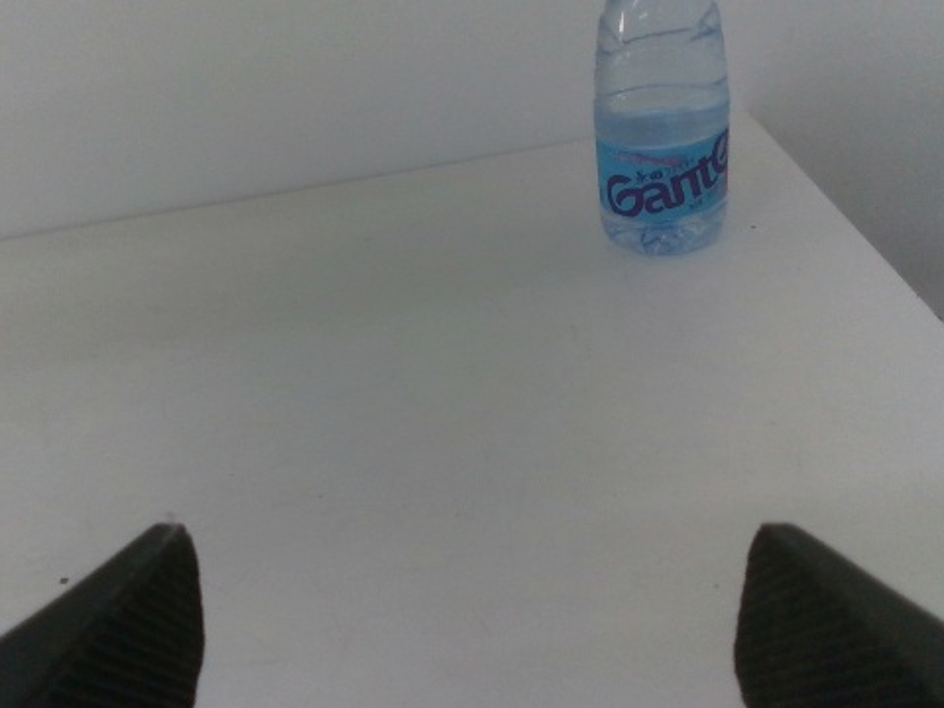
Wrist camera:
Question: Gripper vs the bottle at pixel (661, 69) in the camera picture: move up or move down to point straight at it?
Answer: Up

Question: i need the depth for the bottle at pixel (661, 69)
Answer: ~41.4 cm

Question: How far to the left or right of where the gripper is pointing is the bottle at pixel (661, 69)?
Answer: 10.3 cm right

